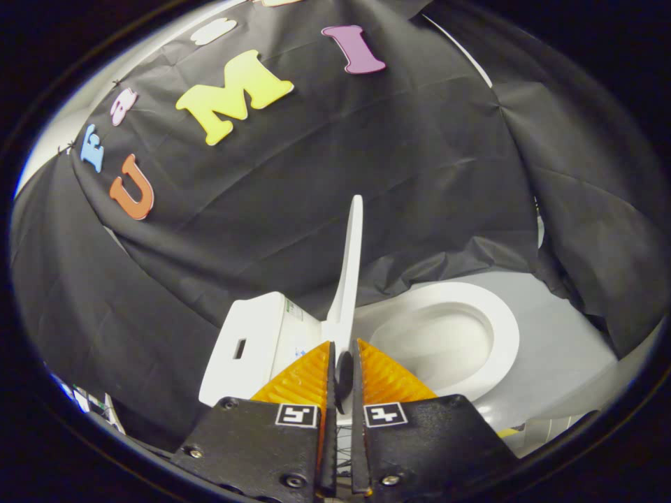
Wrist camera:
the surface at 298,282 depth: 47.0 inches
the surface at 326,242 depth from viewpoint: 41.2 inches
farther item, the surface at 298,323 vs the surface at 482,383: the surface at 298,323
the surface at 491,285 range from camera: 31.8 inches
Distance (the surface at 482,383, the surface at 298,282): 40.7 inches
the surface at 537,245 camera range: 29.9 inches
